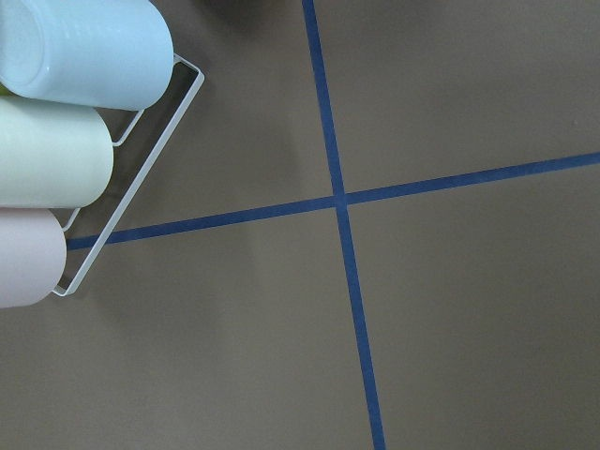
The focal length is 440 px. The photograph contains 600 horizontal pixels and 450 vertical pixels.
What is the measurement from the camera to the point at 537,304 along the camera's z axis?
0.376 meters

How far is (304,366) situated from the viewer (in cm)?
38.3

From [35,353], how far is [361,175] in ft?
1.092

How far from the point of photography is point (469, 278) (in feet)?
1.239

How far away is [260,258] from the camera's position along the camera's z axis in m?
0.384

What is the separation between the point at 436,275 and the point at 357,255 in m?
0.070

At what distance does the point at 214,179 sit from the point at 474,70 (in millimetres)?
245

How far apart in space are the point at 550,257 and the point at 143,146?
36.6 cm

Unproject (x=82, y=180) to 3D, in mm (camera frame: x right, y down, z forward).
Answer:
(-141, -30, 282)

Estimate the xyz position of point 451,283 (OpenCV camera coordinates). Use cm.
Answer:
(13.1, 4.9, 37.8)

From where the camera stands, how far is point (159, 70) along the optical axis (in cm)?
28.6

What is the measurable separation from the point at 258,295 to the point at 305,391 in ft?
0.307

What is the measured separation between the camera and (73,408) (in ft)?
1.281

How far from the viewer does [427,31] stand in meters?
0.377

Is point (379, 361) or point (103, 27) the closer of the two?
point (103, 27)

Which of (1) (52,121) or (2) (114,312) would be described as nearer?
(1) (52,121)

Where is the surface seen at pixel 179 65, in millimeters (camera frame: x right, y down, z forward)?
(-105, -142, 380)

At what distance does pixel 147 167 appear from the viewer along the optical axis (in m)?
0.383

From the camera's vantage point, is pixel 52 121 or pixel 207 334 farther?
pixel 207 334

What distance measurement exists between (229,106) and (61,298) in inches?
8.97

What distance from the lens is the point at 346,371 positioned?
0.382 m
